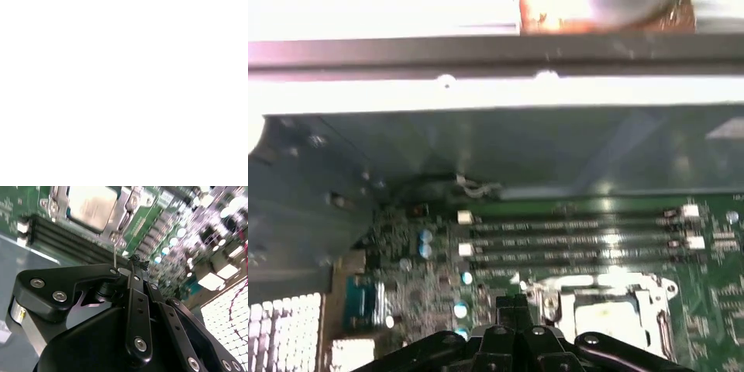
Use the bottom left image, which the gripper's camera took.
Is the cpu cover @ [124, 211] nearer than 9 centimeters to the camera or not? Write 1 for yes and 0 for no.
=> 0
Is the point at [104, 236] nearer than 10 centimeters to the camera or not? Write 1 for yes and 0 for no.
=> 0
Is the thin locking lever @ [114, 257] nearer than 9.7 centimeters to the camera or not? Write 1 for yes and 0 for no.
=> 0
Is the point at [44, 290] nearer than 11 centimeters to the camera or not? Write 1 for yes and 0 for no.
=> 1
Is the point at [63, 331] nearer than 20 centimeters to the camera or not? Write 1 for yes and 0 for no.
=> 1
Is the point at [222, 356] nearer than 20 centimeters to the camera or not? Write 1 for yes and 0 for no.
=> 1
